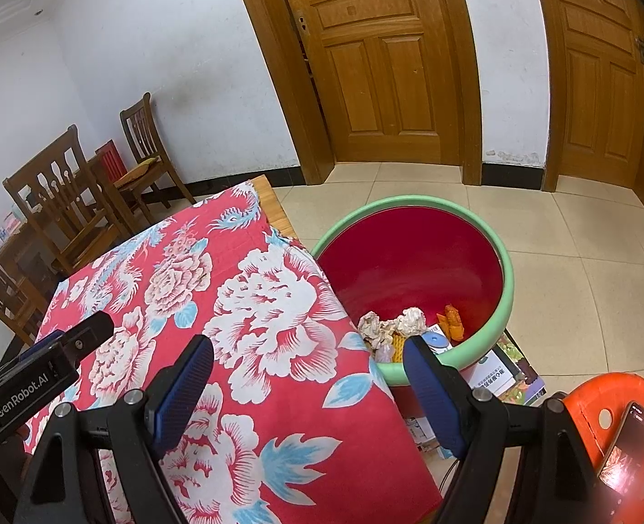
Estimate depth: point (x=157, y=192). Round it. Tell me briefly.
The distance from the camera to point (x=157, y=192) is 1.95 m.
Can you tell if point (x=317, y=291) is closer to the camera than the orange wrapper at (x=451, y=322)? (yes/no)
Yes
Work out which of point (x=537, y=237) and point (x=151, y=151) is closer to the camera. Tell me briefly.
In the comparison between point (x=537, y=237) and point (x=151, y=151), the closer to the camera is point (x=537, y=237).
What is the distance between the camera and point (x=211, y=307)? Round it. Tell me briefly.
The distance from the camera to point (x=211, y=307) is 0.28 m.
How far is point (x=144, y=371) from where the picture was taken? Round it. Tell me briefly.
Point (x=144, y=371) lies at roughly 0.23 m from the camera.
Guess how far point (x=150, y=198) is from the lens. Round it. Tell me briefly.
Measured from the camera, point (x=150, y=198) is 2.11 m away.
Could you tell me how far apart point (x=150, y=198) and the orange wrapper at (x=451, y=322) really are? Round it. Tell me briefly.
The direct distance between point (x=150, y=198) and the orange wrapper at (x=451, y=322) works out to 2.51 m.
